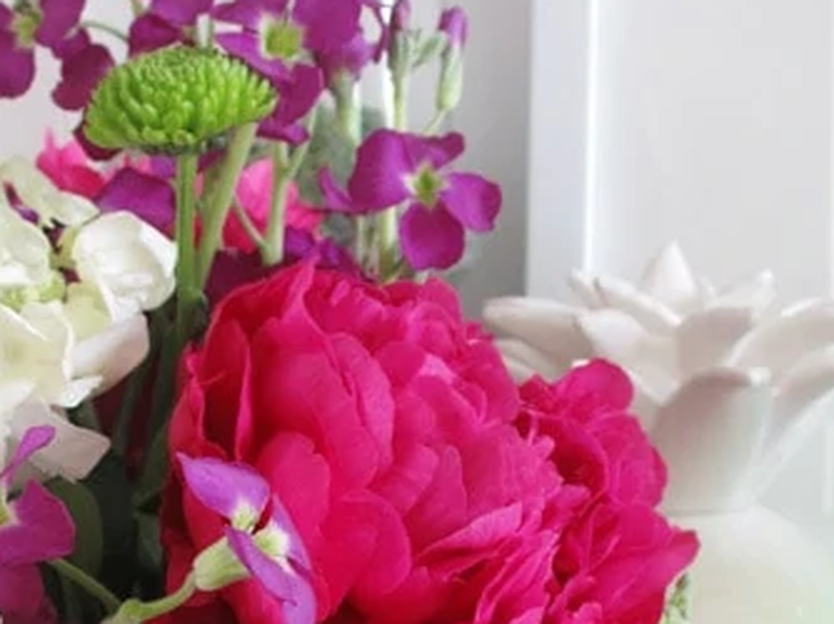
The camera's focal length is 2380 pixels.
Q1. Is the surface at (705, 510) further back in the scene than the pink peony seen at (415, 525)? Yes or no?
A1. Yes.

Q2. Is the green chrysanthemum seen at (176, 101) less than 30 inches from the camera? Yes or no?
A2. Yes.

Q3. Distance of the ceramic pineapple crown from the lens in inches?
A3. 24.2 inches.

Q4. Estimate how far from the lens the surface at (298, 587) is. [inches]
A4. 17.5 inches.

